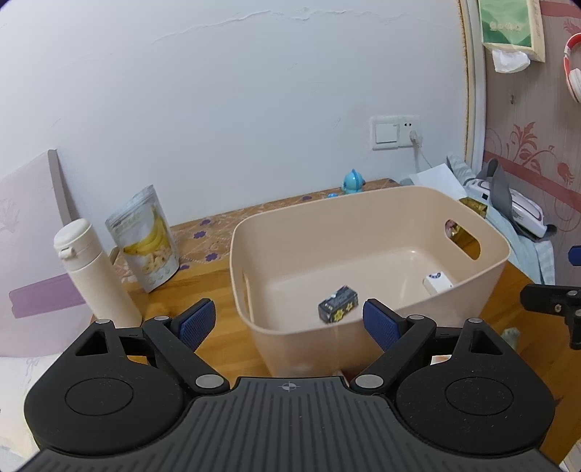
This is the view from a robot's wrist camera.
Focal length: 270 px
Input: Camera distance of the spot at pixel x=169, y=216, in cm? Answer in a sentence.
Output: From where the picture was taken, the spot at pixel x=169, y=216 is about 61.9 cm away.
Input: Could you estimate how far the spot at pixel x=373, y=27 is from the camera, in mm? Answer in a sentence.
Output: The spot at pixel x=373, y=27 lies at roughly 501 mm from the camera.
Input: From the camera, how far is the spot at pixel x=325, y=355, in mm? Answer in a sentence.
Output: The range from the camera to the spot at pixel x=325, y=355 is 210 mm.
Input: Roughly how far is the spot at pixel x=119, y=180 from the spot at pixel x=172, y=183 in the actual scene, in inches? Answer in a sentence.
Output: The spot at pixel x=119, y=180 and the spot at pixel x=172, y=183 are 5.4 in apart.
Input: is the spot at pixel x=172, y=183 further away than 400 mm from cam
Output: yep
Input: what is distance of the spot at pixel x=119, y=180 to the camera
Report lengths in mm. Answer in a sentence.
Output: The depth of the spot at pixel x=119, y=180 is 537 mm.
